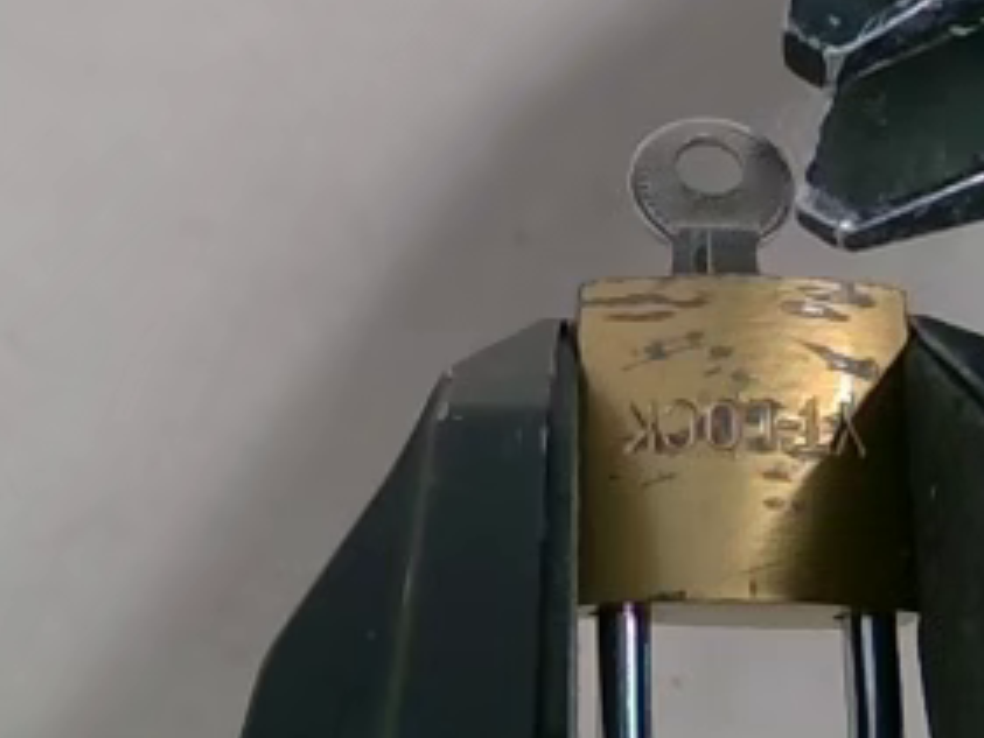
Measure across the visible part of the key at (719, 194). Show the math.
Real size ≈ 1.2 cm
Endpoints: (636, 199), (793, 190)
Size in the image = √((793 − 636)² + (199 − 190)²) = 157 px
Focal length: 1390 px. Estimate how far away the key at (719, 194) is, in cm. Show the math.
Distance = focal length × real size ÷ size in the image = 1390 × 1.2 ÷ 157 = 10.6 cm
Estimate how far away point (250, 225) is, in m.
0.240
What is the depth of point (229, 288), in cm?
23.3
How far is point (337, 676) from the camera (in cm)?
6.5
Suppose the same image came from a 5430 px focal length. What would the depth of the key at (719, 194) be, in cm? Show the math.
Distance = focal length × real size ÷ size in the image = 5430 × 1.2 ÷ 157 = 41.5 cm
